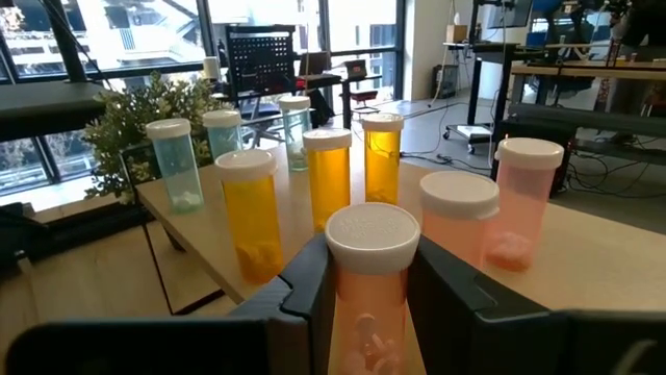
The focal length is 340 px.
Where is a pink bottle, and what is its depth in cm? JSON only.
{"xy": [531, 156], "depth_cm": 14.3}
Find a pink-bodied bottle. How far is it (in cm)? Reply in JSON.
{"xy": [373, 232], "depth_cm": 8.9}
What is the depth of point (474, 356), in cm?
6.0
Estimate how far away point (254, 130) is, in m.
3.504
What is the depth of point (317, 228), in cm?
20.1
